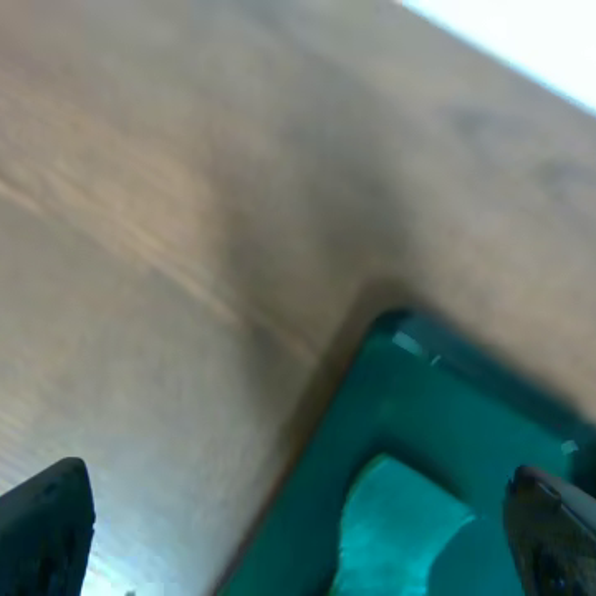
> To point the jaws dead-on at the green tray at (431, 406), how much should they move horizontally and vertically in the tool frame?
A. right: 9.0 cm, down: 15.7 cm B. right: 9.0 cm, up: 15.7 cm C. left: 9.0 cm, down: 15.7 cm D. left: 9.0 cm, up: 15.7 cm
A
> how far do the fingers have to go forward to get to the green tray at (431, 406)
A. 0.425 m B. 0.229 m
B
